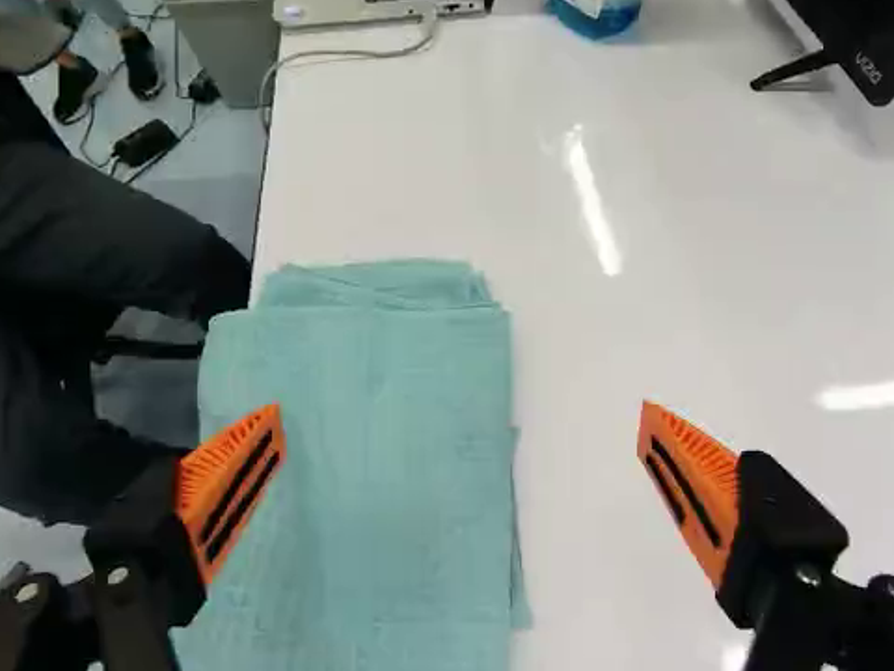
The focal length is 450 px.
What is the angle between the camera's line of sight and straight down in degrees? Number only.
26
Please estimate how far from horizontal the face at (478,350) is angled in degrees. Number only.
3
